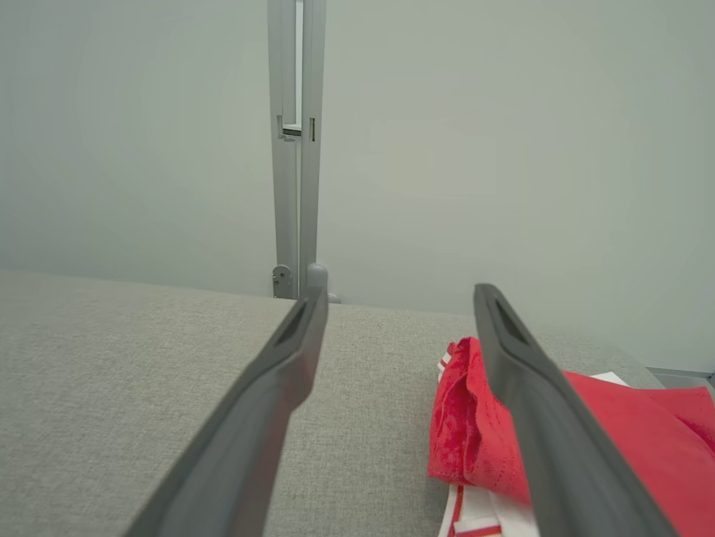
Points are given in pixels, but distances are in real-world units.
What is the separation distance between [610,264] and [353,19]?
2.025 ft

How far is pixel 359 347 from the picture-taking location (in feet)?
1.124

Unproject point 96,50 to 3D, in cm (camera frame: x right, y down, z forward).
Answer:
(-37.9, -31.6, 54.2)

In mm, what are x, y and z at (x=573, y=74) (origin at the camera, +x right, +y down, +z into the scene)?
(323, -290, 518)

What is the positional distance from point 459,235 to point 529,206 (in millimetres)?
131

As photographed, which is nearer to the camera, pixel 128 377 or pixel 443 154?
pixel 128 377

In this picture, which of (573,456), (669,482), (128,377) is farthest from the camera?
(128,377)

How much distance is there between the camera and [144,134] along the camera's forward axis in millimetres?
601

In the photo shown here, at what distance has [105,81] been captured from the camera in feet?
1.849

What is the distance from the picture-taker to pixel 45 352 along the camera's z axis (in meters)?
0.300

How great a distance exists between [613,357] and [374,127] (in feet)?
1.491

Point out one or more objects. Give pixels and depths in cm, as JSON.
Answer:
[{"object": "wall", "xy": [97, 149], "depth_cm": 61.7}]

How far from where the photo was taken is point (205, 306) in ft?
1.255

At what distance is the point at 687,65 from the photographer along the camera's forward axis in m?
0.496

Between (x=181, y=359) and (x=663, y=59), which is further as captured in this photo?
(x=663, y=59)

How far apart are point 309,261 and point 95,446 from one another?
0.493m

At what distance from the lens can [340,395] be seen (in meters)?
0.288

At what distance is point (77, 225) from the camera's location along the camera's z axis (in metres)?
0.689
